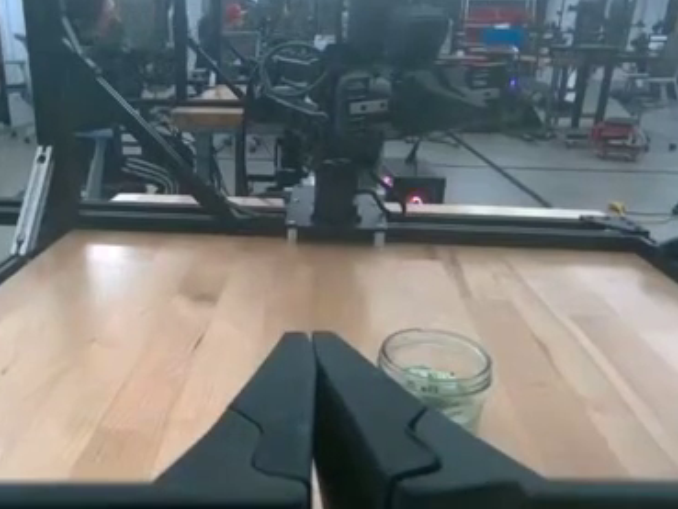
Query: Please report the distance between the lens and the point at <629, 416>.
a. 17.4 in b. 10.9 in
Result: a
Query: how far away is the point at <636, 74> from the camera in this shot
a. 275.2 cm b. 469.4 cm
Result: b
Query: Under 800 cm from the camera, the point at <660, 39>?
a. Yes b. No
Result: a
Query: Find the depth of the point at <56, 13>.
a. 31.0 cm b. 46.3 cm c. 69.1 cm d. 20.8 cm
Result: c
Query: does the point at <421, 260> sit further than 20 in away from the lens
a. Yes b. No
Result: a
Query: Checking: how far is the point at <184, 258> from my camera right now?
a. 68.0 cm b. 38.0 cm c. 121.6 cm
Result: a
